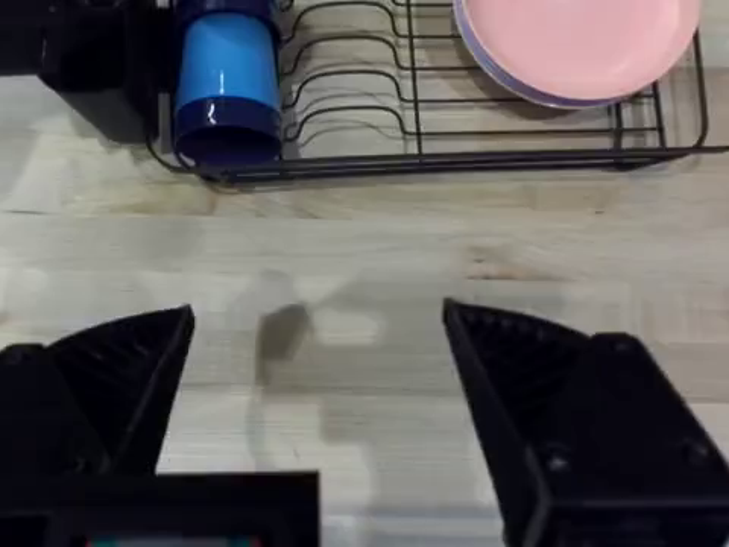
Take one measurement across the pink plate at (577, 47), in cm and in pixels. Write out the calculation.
Real size ≈ 14.3 cm
Edges: (473, 54), (682, 54)
Size in pixels = 682 − 473 = 209 px
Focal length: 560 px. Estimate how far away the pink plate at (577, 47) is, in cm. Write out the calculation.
Depth = focal length × real size ÷ size in pixels = 560 × 14.3 ÷ 209 = 38.3 cm
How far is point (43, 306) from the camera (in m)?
0.432
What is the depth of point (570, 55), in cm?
40.6
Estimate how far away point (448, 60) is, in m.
0.450
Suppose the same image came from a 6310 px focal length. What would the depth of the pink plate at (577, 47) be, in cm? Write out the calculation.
Depth = focal length × real size ÷ size in pixels = 6310 × 14.3 ÷ 209 = 431.7 cm
